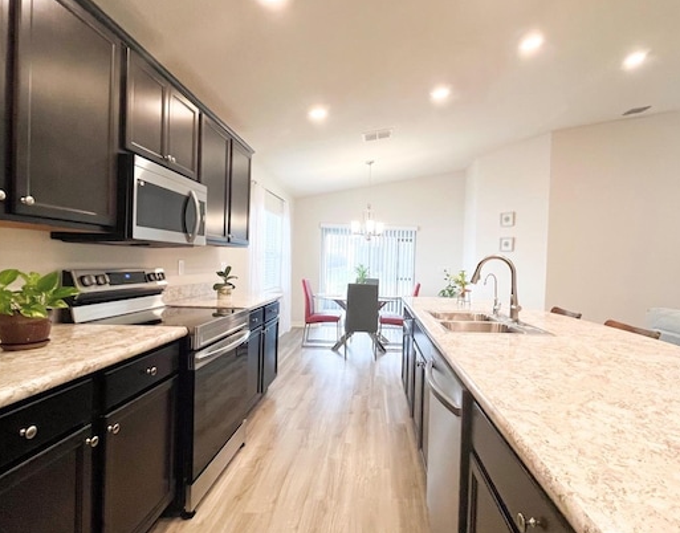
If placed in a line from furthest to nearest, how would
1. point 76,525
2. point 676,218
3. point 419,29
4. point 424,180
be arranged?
point 424,180, point 676,218, point 419,29, point 76,525

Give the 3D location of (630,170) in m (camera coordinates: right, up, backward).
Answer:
(4.10, 1.36, -4.44)

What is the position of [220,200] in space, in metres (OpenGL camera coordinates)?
(-0.88, 0.50, -2.68)

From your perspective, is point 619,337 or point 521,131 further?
point 521,131

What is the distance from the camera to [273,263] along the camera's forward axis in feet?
18.2

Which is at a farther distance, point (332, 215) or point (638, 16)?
point (332, 215)

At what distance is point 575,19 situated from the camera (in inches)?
87.9

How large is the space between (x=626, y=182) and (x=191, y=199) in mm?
5497

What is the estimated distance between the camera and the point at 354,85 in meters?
2.67

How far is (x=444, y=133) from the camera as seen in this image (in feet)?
13.8

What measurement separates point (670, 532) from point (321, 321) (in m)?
4.62

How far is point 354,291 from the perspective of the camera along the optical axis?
14.3ft

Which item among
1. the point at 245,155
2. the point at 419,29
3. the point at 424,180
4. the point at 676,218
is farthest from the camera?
the point at 424,180

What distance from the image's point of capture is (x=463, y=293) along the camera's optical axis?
9.29 feet

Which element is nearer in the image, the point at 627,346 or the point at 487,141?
the point at 627,346

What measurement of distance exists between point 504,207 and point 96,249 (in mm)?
5077

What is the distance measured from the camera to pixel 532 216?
477cm

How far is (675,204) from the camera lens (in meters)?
4.36

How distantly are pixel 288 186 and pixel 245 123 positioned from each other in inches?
109

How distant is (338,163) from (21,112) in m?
3.93

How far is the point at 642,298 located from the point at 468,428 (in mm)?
5130

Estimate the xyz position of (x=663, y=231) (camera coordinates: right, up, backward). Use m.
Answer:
(4.56, 0.50, -4.39)

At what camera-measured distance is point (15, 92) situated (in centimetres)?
118
